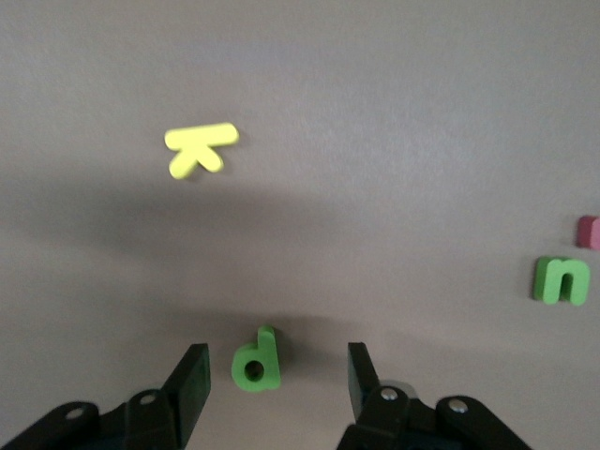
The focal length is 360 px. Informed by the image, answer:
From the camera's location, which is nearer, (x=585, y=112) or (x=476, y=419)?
(x=476, y=419)

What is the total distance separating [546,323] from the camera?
0.632 ft

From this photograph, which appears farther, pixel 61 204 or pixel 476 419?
pixel 61 204

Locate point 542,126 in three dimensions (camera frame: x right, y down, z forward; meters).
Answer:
(0.119, -0.050, 0.178)

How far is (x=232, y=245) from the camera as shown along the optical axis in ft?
0.596

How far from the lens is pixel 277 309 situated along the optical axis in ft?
0.614

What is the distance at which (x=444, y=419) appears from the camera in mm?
100

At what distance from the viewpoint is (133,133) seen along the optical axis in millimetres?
173

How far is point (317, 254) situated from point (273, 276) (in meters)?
0.025

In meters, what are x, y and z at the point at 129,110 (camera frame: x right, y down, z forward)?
(-0.082, -0.055, 0.171)

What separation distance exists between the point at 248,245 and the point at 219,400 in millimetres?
86

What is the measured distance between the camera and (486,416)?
0.327ft

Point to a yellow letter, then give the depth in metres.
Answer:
(200,148), 0.167 metres

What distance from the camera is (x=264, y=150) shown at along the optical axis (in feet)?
0.577

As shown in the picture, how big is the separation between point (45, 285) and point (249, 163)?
120 millimetres

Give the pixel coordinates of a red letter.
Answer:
(591,232)

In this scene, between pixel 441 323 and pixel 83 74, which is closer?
pixel 83 74

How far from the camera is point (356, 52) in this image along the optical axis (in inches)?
6.73

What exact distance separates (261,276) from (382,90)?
0.357 feet
